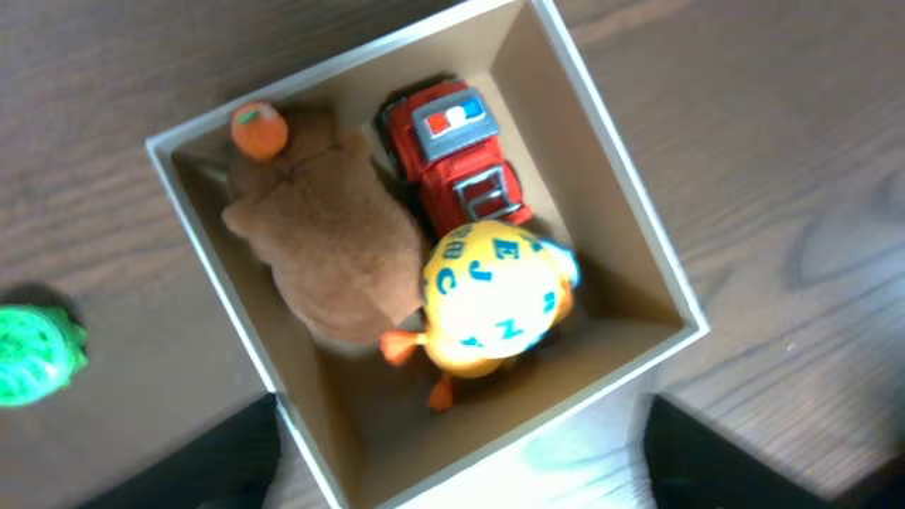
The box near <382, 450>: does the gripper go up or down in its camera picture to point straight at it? Down.
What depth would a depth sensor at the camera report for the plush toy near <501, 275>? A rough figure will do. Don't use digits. Twenty centimetres.
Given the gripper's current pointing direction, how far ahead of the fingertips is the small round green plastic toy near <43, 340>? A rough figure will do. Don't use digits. Thirteen centimetres.
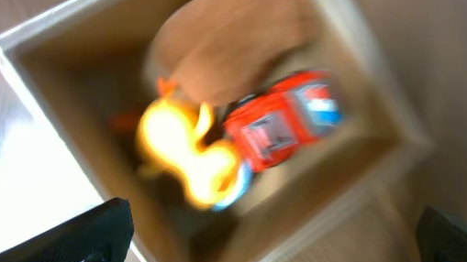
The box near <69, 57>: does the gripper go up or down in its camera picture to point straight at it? Up.
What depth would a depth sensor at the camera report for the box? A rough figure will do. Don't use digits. Twenty centimetres.
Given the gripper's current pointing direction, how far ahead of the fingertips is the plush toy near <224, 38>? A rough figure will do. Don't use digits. Twelve centimetres.
